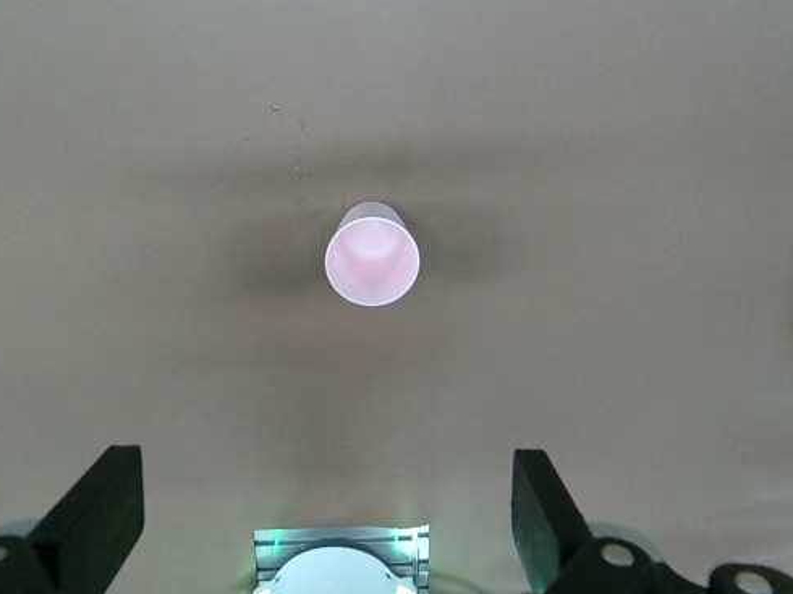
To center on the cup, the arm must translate right.
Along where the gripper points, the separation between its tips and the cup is 38.9 centimeters.
